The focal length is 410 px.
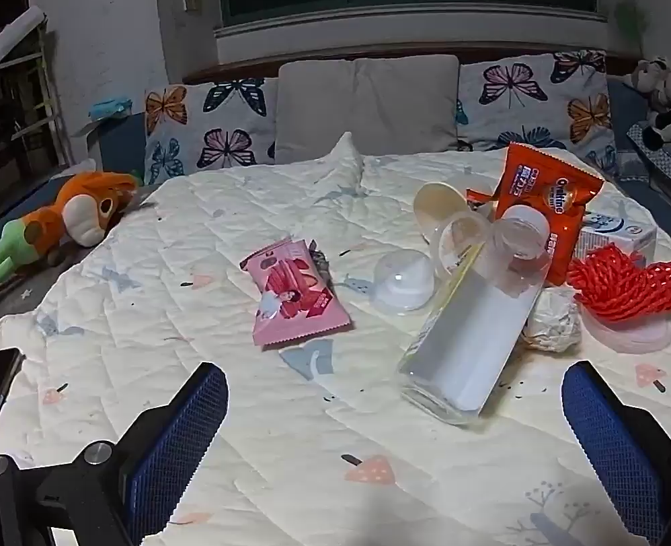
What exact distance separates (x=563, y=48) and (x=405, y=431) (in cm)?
204.5

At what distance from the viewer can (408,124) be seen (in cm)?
117.7

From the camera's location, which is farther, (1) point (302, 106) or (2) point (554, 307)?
(1) point (302, 106)

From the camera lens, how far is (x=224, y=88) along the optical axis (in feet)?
4.048

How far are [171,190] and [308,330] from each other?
494mm

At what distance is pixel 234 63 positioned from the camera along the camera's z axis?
6.096 ft

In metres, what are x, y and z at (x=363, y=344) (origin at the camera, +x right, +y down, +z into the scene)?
(0.021, 0.056, 0.322)

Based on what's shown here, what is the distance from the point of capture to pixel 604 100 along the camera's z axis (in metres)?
1.078

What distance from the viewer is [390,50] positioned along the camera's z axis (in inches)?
61.84

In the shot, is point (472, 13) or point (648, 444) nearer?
point (648, 444)

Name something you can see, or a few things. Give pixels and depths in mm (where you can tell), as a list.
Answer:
- flat pink wrapper (295, 293): 342 mm
- clear plastic bottle (466, 330)
- orange snack packet (547, 209)
- quilted cream mat (325, 465): 236 mm

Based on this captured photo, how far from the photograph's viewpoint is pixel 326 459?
240 millimetres

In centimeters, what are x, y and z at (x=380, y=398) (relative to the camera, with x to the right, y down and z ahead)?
(3.0, 8.6, 27.5)

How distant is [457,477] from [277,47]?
212.4cm

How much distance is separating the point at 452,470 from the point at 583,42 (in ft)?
7.372

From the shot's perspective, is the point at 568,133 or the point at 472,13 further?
the point at 472,13

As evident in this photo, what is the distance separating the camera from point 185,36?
1.565 m

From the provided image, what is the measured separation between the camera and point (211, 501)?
22.1cm
